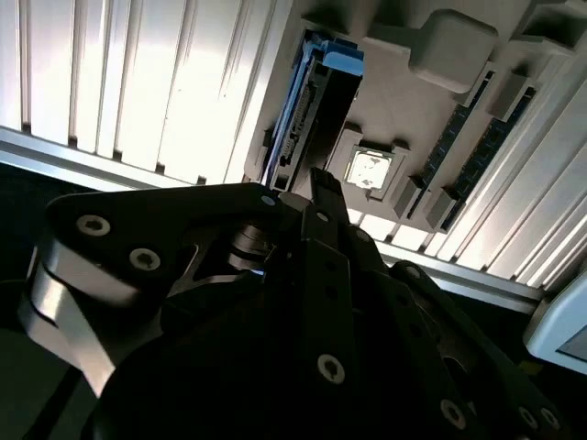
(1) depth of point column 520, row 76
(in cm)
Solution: ~28.2cm.
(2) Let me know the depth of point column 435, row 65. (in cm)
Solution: ~16.0cm.
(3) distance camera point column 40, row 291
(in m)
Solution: ~0.078m.
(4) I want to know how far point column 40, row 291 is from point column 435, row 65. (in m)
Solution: ~0.167m.
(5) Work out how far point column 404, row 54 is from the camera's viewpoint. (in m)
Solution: ~0.286m.
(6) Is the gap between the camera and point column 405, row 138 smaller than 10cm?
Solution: No.
